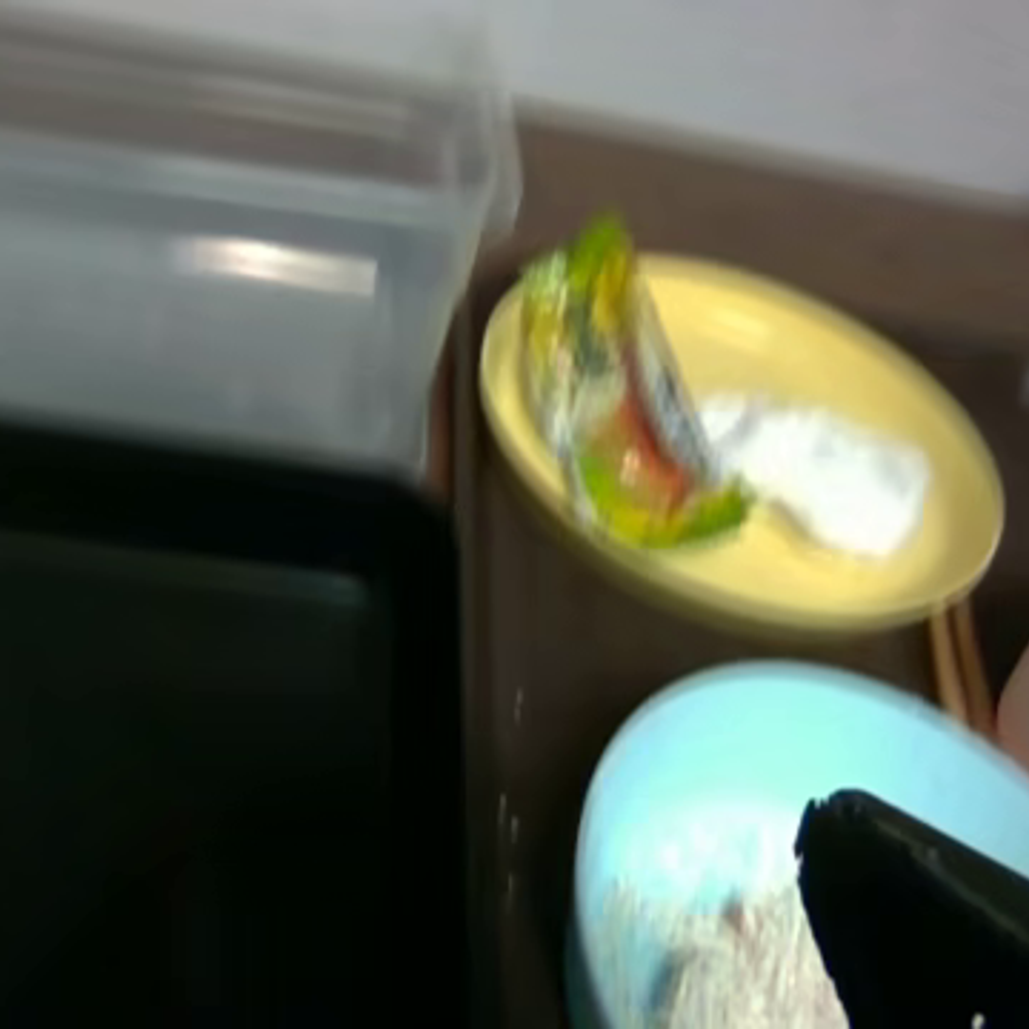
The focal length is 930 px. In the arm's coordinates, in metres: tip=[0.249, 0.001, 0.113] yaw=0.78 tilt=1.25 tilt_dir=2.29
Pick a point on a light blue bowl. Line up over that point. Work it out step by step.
Light blue bowl: pixel (764, 733)
Where the gripper would land: below the image
Error right in the image ≈ 0.110 m
Error up in the image ≈ 0.078 m
Image right, in the arm's axes = (cos(yaw), sin(yaw)) = (cos(0.78), sin(0.78)) = (0.711, 0.703)
Image up, in the arm's axes = (-sin(yaw), cos(yaw)) = (-0.703, 0.711)
Move = error right · image right + error up · image up = 0.110 · (0.711, 0.703) + 0.078 · (-0.703, 0.711) = (0.023, 0.133) m
New position = tip + move = (0.249, 0.001) + (0.023, 0.133) = (0.272, 0.134) m
Length of the move = √(0.023² + 0.133²) = 0.135 m
Already lined up (within 0.02 m)? 0.135 ≥ 0.02, so no
